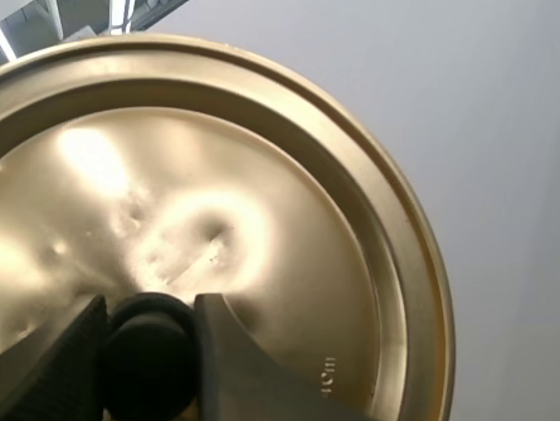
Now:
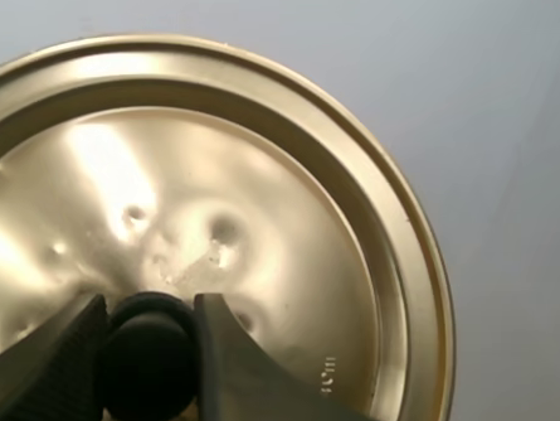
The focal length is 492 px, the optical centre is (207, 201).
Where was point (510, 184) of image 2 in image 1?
[539, 235]
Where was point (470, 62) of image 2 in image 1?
[472, 125]
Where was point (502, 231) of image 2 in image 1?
[542, 283]
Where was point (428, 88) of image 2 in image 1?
[437, 156]
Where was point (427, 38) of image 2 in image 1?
[426, 110]
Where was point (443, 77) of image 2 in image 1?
[449, 143]
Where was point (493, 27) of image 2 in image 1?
[489, 90]
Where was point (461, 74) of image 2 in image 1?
[466, 138]
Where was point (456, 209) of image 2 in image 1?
[488, 267]
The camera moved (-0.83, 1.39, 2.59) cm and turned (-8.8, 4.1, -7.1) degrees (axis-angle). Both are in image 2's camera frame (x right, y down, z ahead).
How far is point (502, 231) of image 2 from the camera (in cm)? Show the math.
Match in image 1: (542, 283)
Lens distortion: small
Without the rotation = (542, 283) rotated by (8.8, -4.1, 7.1) degrees = (480, 241)
Shift in x = 480 − 502 = -22 px
Pixels from centre = 480 − 207 = 273 px
Depth = (focal length × move right − pixels from centre × move ahead) / shift = (492 × (-0.83) − 273 × 2.59) / (-22) = (-408.36 − 707.07) / (-22) = -1115.43 / (-22) = 50.7 cm
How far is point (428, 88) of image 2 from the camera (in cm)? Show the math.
Match in image 1: (437, 156)
Lens distortion: small
Without the rotation = (437, 156) rotated by (8.8, -4.1, 7.1) degrees = (408, 108)
Shift in x = 408 − 428 = -20 px
Pixels from centre = 408 − 207 = 201 px
Depth = (focal length × move right − pixels from centre × move ahead) / shift = (492 × (-0.83) − 201 × 2.59) / (-20) = (-408.36 − 520.59) / (-20) = -928.95 / (-20) = 46.4 cm
